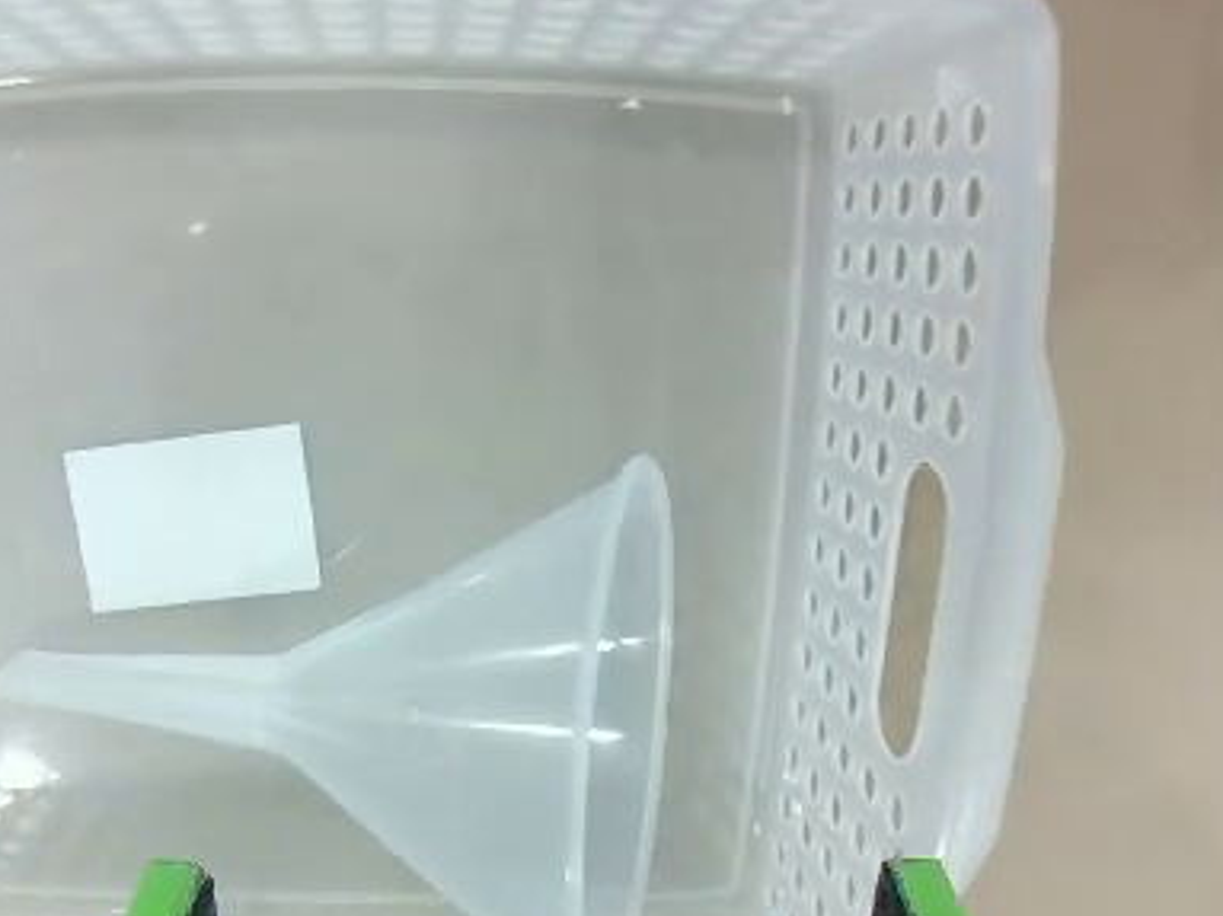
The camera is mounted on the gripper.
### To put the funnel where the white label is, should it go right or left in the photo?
left

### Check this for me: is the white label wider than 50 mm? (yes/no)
No

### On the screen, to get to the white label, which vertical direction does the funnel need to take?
up

